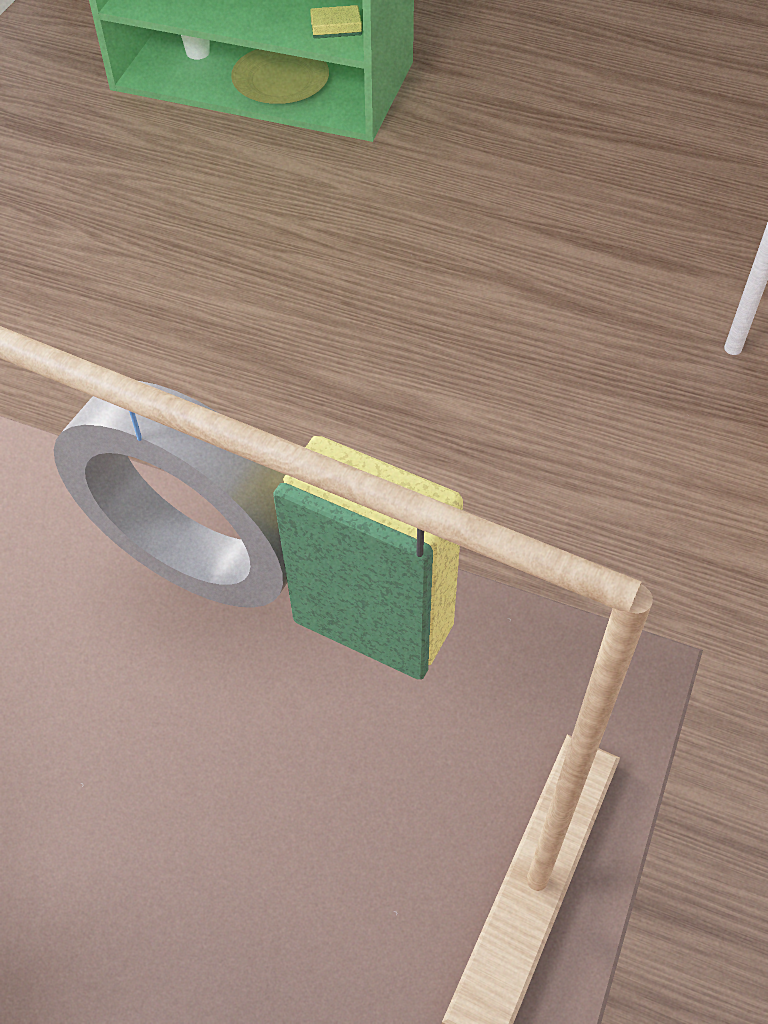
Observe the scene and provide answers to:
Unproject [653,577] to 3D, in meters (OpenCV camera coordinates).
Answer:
(0.381, 0.093, 1.614)

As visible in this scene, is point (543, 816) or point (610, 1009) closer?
point (543, 816)

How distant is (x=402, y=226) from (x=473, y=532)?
5.780ft

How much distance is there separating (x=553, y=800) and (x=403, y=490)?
184 mm

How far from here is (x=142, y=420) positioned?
40.9 cm

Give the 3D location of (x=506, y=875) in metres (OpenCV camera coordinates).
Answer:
(0.061, 0.181, 0.569)

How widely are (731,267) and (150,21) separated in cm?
114.6

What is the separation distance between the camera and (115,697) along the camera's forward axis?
0.64 m

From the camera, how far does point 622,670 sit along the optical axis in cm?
36.6

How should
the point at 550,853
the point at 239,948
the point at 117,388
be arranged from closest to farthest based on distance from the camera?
the point at 117,388
the point at 550,853
the point at 239,948

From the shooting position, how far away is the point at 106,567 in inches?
26.98

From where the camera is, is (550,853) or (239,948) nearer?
(550,853)

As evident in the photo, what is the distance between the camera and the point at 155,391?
1.240ft

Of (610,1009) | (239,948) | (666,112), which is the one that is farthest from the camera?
(666,112)

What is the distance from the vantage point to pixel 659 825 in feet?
4.63

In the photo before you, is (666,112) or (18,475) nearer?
(18,475)

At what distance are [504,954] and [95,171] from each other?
1.88 metres

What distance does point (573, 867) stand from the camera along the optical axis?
0.57m

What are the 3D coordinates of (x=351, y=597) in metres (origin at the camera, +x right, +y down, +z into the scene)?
(-0.012, 0.032, 0.422)

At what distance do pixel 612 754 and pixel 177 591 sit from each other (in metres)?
0.27

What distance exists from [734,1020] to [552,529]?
68.1 centimetres

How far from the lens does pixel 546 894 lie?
56.2cm

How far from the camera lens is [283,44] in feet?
6.76
